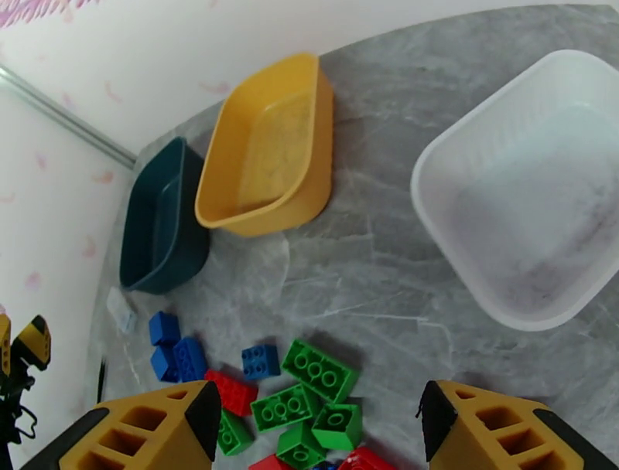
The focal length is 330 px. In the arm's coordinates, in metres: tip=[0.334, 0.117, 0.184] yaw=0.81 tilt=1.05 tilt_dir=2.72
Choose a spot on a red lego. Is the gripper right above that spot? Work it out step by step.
Red lego: pixel (237, 393)
Spot straight below the gripper: (433, 387)
Gap right in the picture: about -0.187 m
Gap up in the picture: about -0.002 m
Picture right, in the arm's axes = (cos(yaw), sin(yaw)) = (cos(0.81), sin(0.81)) = (0.689, 0.724)
Picture up, in the arm's axes = (-sin(yaw), cos(yaw)) = (-0.724, 0.689)
Move = gap right * picture right + gap up * picture up = -0.187 * (0.689, 0.724) + (-0.002) * (-0.724, 0.689) = (-0.127, -0.137) m
Goal = tip + move = (0.334, 0.117) + (-0.127, -0.137) = (0.207, -0.020) m
Distance to move = sqrt((-0.127)^2 + (-0.137)^2) = 0.187 m
Lined up (within 0.02 m)? 0.187 >= 0.02, so no
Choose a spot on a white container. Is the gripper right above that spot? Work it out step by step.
White container: pixel (514, 189)
Spot straight below the gripper: (433, 387)
Gap right in the picture: about 0.099 m
Gap up in the picture: about 0.148 m
Picture right, in the arm's axes = (cos(yaw), sin(yaw)) = (cos(0.81), sin(0.81)) = (0.689, 0.724)
Picture up, in the arm's axes = (-sin(yaw), cos(yaw)) = (-0.724, 0.689)
Move = gap right * picture right + gap up * picture up = 0.099 * (0.689, 0.724) + 0.148 * (-0.724, 0.689) = (-0.039, 0.174) m
Goal = tip + move = (0.334, 0.117) + (-0.039, 0.174) = (0.295, 0.291) m
Distance to move = sqrt((-0.039)^2 + 0.174^2) = 0.178 m
Lined up (within 0.02 m)? 0.178 >= 0.02, so no
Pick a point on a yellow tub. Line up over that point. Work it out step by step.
Yellow tub: pixel (265, 182)
Spot straight below the gripper: (433, 387)
Gap right in the picture: about -0.172 m
Gap up in the picture: about 0.253 m
Picture right, in the arm's axes = (cos(yaw), sin(yaw)) = (cos(0.81), sin(0.81)) = (0.689, 0.724)
Picture up, in the arm's axes = (-sin(yaw), cos(yaw)) = (-0.724, 0.689)
Move = gap right * picture right + gap up * picture up = -0.172 * (0.689, 0.724) + 0.253 * (-0.724, 0.689) = (-0.302, 0.050) m
Goal = tip + move = (0.334, 0.117) + (-0.302, 0.050) = (0.032, 0.167) m
Distance to move = sqrt((-0.302)^2 + 0.050^2) = 0.306 m
Lined up before the move (within 0.02 m)? 0.306 >= 0.02, so no
